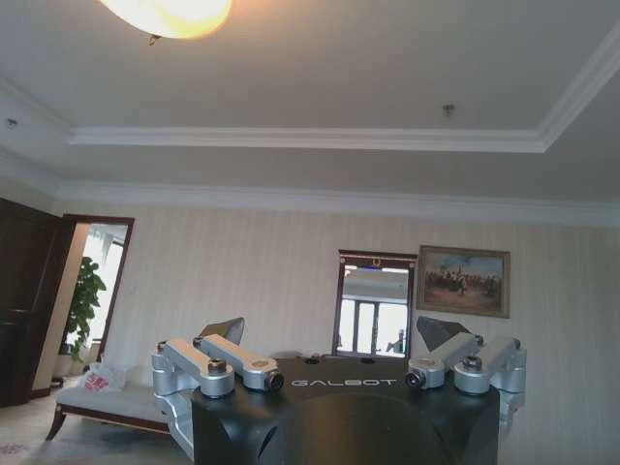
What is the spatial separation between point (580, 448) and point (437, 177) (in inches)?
92.31

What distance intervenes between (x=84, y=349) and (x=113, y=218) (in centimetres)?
193.6

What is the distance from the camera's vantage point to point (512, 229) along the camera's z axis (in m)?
3.408

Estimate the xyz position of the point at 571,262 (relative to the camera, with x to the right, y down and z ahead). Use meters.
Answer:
(2.233, 0.214, 3.257)

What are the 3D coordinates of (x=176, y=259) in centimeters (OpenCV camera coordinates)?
(-137.3, 22.4, 390.1)

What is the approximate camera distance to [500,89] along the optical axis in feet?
7.465

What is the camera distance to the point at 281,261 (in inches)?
146.31

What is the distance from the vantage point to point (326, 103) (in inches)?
101.54

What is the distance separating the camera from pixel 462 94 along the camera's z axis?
2.357 m

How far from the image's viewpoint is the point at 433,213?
356.2 cm

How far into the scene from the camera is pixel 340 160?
308.3 cm

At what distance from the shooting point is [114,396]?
118.04 inches

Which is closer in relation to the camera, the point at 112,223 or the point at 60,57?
the point at 60,57

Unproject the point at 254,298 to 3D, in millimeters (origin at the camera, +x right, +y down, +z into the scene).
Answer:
(-547, 592, 3677)

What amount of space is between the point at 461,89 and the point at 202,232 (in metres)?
2.725

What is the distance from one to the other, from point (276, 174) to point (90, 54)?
1653 mm

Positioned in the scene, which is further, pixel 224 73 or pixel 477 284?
pixel 477 284

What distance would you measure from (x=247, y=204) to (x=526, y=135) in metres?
2.522

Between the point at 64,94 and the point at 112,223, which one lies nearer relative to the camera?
the point at 64,94

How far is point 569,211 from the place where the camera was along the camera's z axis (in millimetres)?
3360

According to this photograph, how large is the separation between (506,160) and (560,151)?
1.121 feet
